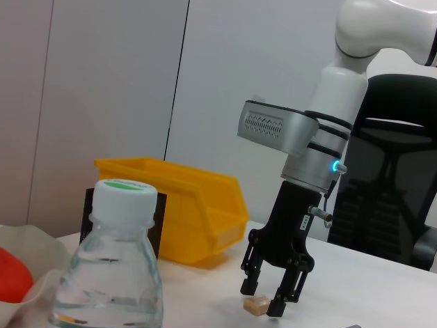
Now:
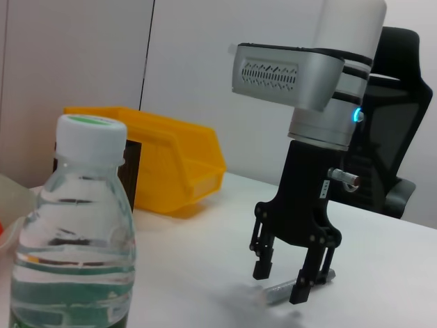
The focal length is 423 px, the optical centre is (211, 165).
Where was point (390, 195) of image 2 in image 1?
[418, 244]
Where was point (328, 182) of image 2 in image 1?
moved
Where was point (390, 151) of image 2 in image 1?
[416, 198]
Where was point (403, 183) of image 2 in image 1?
[431, 231]
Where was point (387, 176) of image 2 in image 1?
[415, 224]
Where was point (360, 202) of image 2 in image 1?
[388, 251]
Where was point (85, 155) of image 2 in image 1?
[119, 219]
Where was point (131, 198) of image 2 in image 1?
[156, 250]
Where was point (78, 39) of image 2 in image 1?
[108, 95]
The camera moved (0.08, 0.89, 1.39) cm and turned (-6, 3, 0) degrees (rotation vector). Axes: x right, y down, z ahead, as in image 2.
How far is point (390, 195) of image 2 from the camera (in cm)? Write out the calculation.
In image 1: (418, 244)
Lens distortion: small
With the camera's turn undone = (418, 244) rotated by (6, -3, 0) degrees = (389, 198)
Parallax in y = 198 - 195 = 3 px, too small to triangulate
Depth by eye: about 130.3 cm
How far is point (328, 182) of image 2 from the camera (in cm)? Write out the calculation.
In image 1: it moved, so can't triangulate
Depth by eye: about 35.2 cm
